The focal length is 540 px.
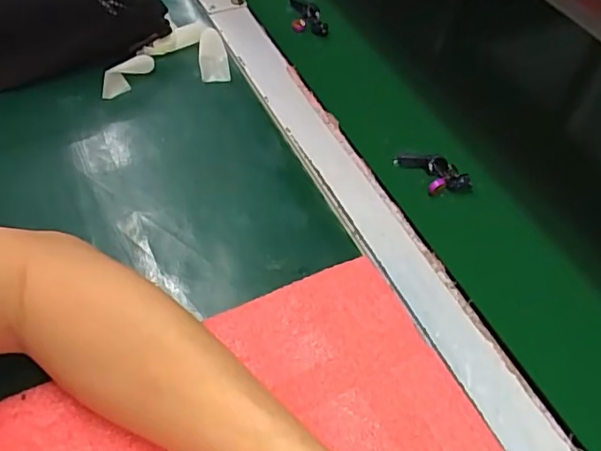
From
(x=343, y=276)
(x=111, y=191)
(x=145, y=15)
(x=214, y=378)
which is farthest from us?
(x=145, y=15)

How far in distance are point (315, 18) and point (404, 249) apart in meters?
0.26

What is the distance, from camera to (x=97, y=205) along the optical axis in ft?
1.19

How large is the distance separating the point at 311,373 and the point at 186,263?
108 mm

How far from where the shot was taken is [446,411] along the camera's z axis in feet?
0.91

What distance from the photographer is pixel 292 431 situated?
0.21 m

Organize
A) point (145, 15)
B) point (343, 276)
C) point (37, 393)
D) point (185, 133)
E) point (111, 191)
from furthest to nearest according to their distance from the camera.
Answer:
point (145, 15)
point (185, 133)
point (111, 191)
point (343, 276)
point (37, 393)

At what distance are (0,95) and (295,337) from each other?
310 mm

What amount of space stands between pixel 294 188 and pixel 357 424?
170 mm

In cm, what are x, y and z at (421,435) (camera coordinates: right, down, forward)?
(6.0, 10.4, 26.9)

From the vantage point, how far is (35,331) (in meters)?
0.25

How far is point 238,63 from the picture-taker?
46.1 centimetres

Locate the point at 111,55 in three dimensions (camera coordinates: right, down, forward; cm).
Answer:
(-14.9, -13.4, 42.9)

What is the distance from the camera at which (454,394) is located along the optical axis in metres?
0.28

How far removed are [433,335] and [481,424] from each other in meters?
0.06

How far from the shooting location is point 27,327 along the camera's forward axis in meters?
0.25

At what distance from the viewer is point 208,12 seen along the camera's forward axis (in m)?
0.51

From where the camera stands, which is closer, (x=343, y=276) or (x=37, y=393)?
(x=37, y=393)

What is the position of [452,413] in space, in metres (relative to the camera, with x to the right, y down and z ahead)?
(0.078, 0.096, 0.277)

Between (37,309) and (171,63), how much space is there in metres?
0.29

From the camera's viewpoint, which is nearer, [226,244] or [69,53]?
[226,244]

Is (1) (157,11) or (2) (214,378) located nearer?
(2) (214,378)

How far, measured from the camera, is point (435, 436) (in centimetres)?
26.9
